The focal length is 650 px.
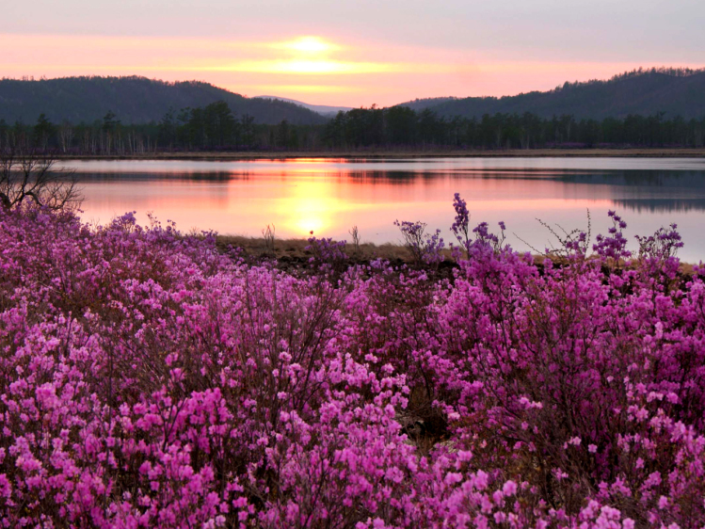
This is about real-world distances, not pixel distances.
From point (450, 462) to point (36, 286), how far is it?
6857 millimetres

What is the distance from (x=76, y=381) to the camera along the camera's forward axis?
425 cm

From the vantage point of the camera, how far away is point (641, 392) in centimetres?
426

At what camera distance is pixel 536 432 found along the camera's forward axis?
176 inches

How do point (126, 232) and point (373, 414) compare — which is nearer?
point (373, 414)

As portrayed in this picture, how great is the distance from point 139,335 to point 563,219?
89.2ft

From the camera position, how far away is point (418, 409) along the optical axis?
6.92 metres

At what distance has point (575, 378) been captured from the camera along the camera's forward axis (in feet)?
15.6

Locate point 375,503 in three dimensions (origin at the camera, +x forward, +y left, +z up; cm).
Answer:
(351, -12, -128)

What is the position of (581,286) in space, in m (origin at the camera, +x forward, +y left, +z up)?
(5.39, -1.85, -0.18)

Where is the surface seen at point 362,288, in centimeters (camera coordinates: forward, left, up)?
(945, -14, -35)

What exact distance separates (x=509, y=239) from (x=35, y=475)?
2291cm

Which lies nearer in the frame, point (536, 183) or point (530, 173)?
point (536, 183)

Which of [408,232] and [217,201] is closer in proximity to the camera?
[408,232]

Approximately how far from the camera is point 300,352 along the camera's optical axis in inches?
215

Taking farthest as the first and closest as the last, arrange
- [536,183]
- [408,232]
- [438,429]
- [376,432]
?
[536,183], [408,232], [438,429], [376,432]

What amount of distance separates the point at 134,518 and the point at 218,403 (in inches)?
37.1

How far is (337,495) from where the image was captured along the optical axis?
145 inches

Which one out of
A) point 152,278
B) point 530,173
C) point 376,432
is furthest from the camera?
point 530,173

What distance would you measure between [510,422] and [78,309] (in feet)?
19.5

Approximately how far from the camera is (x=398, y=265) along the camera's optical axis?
1618cm

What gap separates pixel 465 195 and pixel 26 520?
4001 cm

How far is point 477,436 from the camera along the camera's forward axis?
4.71 m
